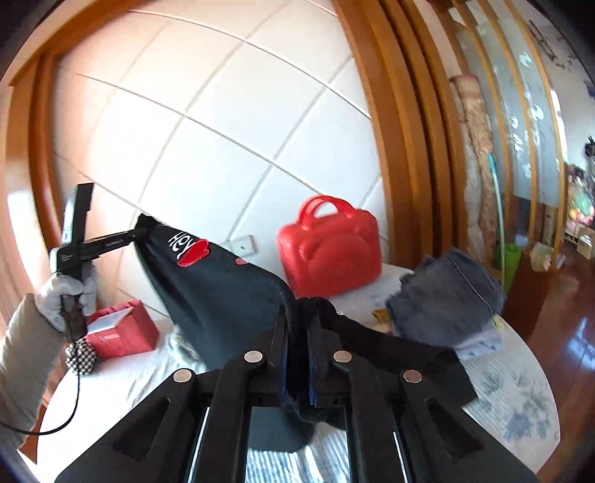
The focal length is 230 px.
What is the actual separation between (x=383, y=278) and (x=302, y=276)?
0.902ft

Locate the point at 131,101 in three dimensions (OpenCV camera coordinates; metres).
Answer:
(-0.655, -0.590, 0.588)

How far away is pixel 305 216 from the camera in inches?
23.95

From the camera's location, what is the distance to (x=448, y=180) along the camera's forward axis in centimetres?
88.9

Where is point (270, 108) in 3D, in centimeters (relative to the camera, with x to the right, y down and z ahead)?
(-9.4, -52.7, 73.7)

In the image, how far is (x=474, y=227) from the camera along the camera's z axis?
1.011 metres

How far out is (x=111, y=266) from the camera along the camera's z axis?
2.619 feet

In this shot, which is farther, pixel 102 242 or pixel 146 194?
pixel 146 194

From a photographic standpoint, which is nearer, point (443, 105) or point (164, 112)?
point (164, 112)

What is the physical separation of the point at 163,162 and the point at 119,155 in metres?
0.216

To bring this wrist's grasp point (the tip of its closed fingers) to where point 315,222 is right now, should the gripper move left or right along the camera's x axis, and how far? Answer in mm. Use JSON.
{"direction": "right", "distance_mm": 53}

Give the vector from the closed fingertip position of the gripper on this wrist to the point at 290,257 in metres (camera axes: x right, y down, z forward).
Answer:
(-0.013, -0.016, 0.486)

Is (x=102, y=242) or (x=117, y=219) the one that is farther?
(x=117, y=219)

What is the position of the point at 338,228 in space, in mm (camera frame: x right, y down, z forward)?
(117, -56, 606)

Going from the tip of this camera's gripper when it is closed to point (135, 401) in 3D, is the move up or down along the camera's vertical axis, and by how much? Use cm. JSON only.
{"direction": "down", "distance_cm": 32.5}

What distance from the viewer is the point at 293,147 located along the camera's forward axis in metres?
0.810

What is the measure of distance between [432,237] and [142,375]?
48.74 inches

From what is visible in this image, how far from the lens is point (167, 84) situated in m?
0.607

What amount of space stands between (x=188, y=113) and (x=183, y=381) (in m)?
0.904

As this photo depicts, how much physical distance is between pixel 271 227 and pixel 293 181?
203 mm

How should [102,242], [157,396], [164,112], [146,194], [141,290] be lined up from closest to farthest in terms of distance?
[157,396] < [102,242] < [164,112] < [146,194] < [141,290]

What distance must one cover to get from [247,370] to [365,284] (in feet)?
2.189

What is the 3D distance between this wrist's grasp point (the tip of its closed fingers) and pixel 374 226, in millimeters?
557

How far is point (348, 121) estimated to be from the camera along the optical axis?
80.7 cm

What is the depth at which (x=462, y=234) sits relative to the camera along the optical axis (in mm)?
999

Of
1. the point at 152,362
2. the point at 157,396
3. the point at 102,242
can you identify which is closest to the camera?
the point at 157,396

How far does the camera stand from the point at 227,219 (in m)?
0.856
